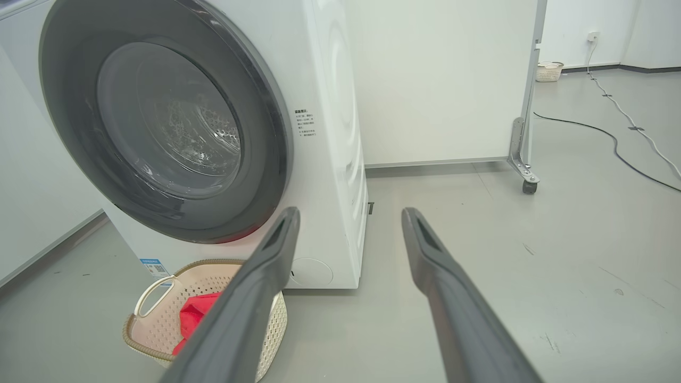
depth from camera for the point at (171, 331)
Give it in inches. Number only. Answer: 22.6
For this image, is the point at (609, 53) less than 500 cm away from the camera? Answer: yes
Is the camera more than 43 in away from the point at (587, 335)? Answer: no
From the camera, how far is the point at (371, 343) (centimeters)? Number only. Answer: 53.0
